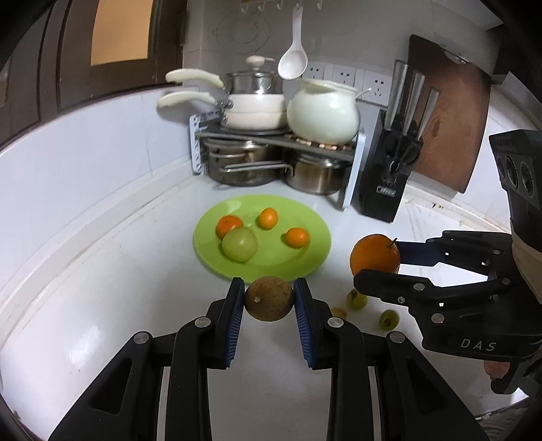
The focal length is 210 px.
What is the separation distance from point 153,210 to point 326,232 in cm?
35.3

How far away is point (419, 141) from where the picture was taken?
0.28 meters

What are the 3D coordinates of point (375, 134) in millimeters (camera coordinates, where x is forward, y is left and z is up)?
(381, -234, 208)

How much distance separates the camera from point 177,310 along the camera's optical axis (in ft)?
0.76

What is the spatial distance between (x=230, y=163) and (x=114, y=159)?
0.845 ft

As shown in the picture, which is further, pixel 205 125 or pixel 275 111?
pixel 205 125

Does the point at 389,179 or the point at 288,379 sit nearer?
the point at 288,379

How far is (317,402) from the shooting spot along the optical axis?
0.15 meters

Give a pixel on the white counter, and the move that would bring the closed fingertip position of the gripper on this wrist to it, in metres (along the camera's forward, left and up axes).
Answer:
(102,288), offset (0.100, 0.252, -0.056)

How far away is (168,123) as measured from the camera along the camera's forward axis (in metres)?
0.41

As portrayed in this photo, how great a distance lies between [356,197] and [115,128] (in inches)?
22.44

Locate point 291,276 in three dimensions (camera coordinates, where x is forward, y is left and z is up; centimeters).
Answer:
(26.6, -2.9, -6.2)

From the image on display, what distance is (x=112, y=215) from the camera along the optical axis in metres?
0.33

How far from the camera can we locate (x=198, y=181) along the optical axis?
0.51 metres

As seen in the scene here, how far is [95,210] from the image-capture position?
298 mm

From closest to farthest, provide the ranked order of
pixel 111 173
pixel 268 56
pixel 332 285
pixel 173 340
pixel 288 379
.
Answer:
pixel 173 340 → pixel 288 379 → pixel 332 285 → pixel 111 173 → pixel 268 56

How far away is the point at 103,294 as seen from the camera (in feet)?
0.74

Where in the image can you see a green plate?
(305, 261)

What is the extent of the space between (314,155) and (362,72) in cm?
29.2

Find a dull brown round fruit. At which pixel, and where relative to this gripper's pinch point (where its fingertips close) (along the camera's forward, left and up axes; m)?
[269,299], offset (-0.024, -0.001, -0.003)
